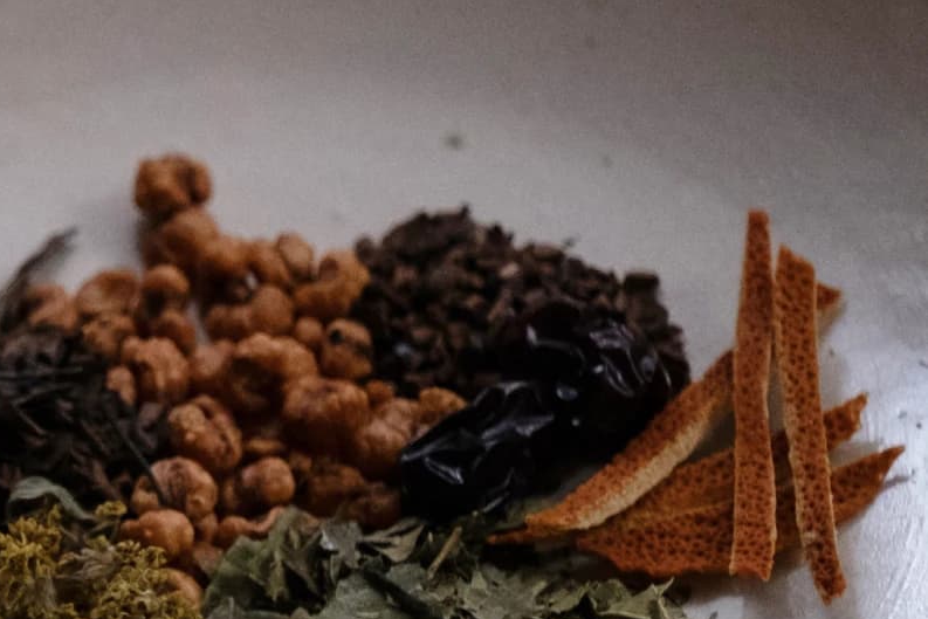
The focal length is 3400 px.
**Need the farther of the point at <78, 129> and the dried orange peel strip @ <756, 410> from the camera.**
The point at <78, 129>.

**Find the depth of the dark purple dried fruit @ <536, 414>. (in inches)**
Around 18.6 in.

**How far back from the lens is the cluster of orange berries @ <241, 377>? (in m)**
Around 0.489 m.

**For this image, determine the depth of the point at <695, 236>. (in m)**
Around 0.511 m.

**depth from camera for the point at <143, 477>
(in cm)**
Around 47.7 cm.

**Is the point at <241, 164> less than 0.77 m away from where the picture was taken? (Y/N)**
Y.

